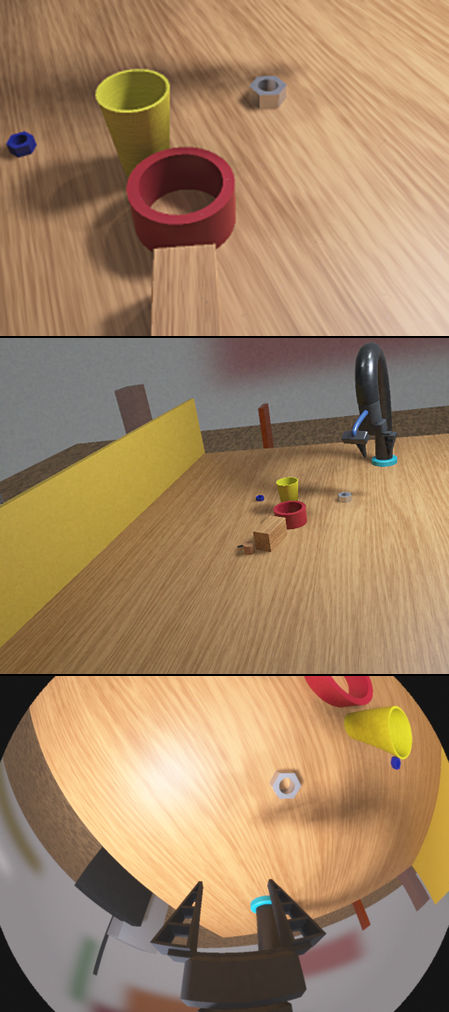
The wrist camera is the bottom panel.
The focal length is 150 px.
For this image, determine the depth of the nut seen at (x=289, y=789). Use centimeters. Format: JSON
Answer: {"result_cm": 19.7}
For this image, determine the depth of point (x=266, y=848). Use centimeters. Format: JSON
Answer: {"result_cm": 28.4}
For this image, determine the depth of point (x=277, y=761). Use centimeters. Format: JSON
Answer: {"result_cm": 18.1}
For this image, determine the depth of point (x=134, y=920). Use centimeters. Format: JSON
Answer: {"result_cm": 115.3}
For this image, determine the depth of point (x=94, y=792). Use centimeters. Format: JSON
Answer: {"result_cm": 21.0}
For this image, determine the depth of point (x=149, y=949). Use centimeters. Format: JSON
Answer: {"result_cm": 127.2}
